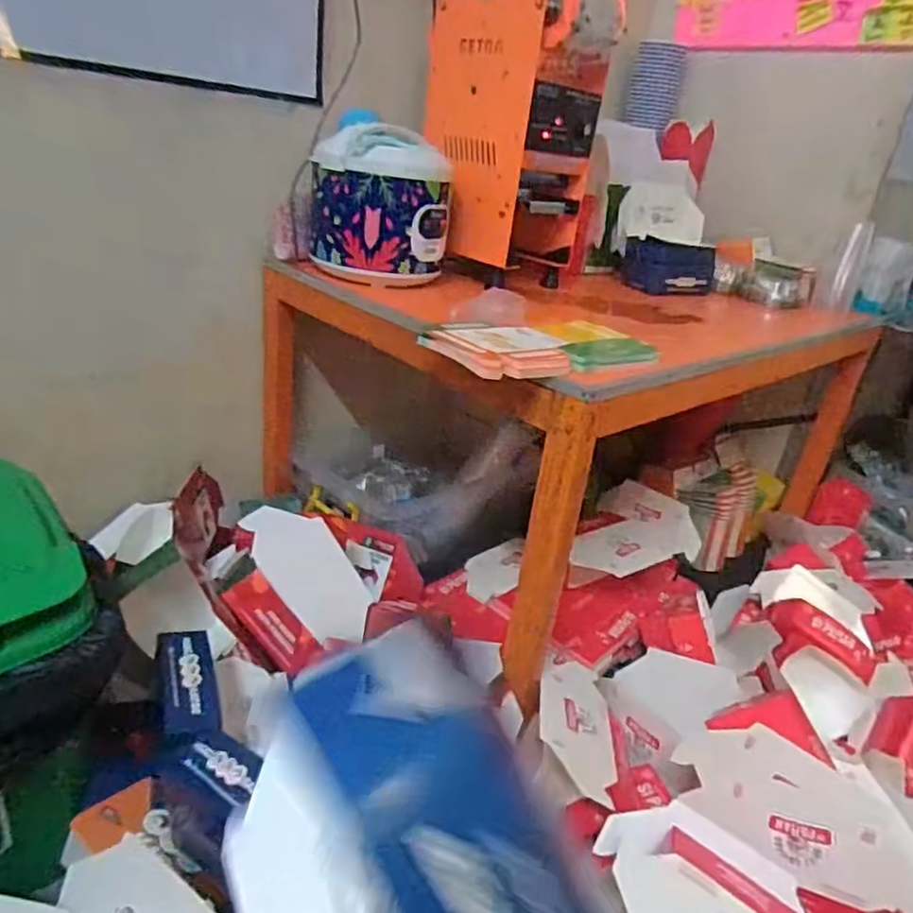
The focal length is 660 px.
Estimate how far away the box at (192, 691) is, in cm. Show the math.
Opposite edges: (178, 632), (193, 736)
Physical size ≈ 12.4 cm
Size in pixels = √((193 - 178)² + (736 - 632)²) = 105 px
Distance = focal length × physical size / size in pixels = 660 × 12.4 / 105 = 77.9 cm
